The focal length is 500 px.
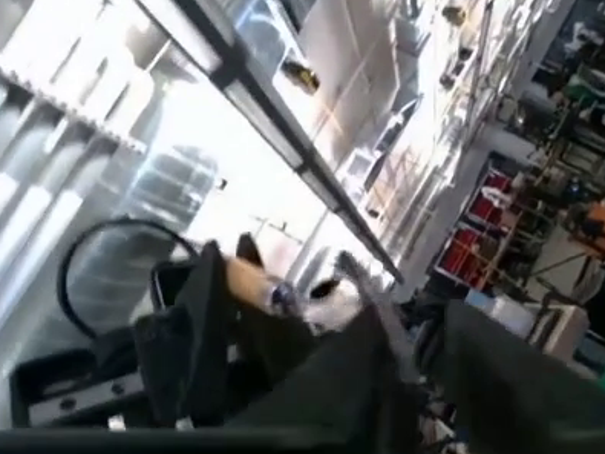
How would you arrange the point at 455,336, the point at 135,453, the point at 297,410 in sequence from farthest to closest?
1. the point at 455,336
2. the point at 297,410
3. the point at 135,453

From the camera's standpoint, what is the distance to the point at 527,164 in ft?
15.62

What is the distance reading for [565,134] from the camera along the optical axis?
15.320ft

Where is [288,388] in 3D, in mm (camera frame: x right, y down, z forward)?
(-2, 21, 65)

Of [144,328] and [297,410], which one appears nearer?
[297,410]

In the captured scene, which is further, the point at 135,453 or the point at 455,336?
the point at 455,336

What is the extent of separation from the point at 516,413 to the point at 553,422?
1.1 centimetres

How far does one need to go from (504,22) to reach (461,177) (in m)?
1.57

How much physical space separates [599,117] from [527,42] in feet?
3.46

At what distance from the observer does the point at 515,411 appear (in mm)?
69

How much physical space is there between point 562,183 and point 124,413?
519.0 cm

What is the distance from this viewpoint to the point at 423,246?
16.262 feet

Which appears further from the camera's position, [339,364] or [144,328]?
[144,328]

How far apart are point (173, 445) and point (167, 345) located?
0.21m

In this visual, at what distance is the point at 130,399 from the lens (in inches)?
9.31

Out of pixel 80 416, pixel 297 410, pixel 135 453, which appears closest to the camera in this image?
pixel 135 453

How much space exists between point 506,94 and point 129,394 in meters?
5.31

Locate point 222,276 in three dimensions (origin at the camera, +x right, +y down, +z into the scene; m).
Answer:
(-0.034, 0.022, 0.224)

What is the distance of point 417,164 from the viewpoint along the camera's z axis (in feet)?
16.13

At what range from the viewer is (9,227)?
2.36m

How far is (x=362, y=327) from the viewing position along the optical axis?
0.09m

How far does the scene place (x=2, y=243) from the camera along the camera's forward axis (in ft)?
7.71

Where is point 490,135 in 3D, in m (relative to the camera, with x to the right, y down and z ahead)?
(1.922, -0.931, 4.878)
